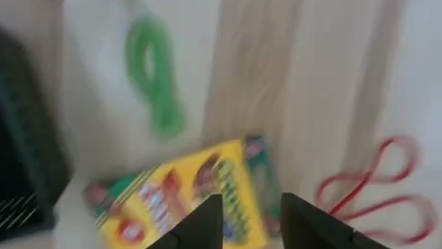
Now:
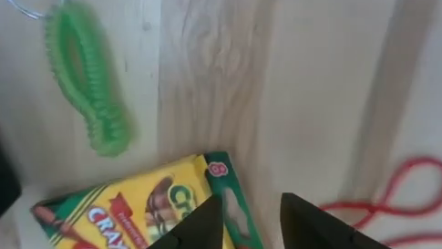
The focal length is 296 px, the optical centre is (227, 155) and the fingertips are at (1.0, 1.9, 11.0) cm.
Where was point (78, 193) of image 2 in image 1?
[131, 174]
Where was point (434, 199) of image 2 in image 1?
[405, 169]
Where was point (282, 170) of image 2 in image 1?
[301, 150]
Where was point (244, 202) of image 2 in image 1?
[273, 176]
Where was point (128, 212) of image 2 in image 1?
[176, 188]
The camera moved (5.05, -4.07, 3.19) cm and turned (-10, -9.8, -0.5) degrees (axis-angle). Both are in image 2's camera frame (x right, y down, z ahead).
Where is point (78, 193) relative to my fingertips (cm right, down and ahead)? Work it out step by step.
Same point in image 1: (131, 174)
Lens distortion: small
Corrected for the turn = (131, 174) rotated by (10, 9.8, 0.5) degrees = (184, 122)
Shift in x = 184 - 78 = 106 px
Pixels from centre = 184 - 227 = -43 px
Depth = (focal length * move right - pixels from centre * move ahead) / shift = (296 * 5.05 - (-43) * 3.19) / 106 = (1494.8 - (-137.17)) / 106 = 1631.97 / 106 = 15.4 cm
Right of the camera = (x - centre x) * depth / focal length = (78 - 227) * 15.4 / 296 = -7.8 cm
Down from the camera = (y - centre y) * depth / focal length = (193 - 155) * 15.4 / 296 = 2.0 cm
From the fingertips = (right, down, depth) - fingertips = (-7.8, 2.0, 15.4) - (1.0, 1.9, 11.0) = (-8.8, 0.1, 4.4) cm
If I closed now, would that point be between the fingertips? no
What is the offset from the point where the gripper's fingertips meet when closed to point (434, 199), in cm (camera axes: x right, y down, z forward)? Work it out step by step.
Same point in image 1: (405, 169)
Lens distortion: small
Corrected for the turn = (405, 169) rotated by (10, 9.8, 0.5) degrees = (484, 117)
Shift in y = 117 - 199 = -82 px
Pixels from centre = 117 - 155 = -38 px
Depth = (focal length * move down - pixels from centre * move ahead) / shift = (296 * (-4.07) - (-38) * 3.19) / (-82) = (-1204.72 - (-121.22)) / (-82) = -1083.5 / (-82) = 13.2 cm
Right of the camera = (x - centre x) * depth / focal length = (434 - 227) * 13.2 / 296 = 9.2 cm
Down from the camera = (y - centre y) * depth / focal length = (199 - 155) * 13.2 / 296 = 2.0 cm
From the fingertips = (right, down, depth) - fingertips = (9.2, 2.0, 13.2) - (1.0, 1.9, 11.0) = (8.2, 0.1, 2.2) cm
If I closed now, would that point be between the fingertips? no
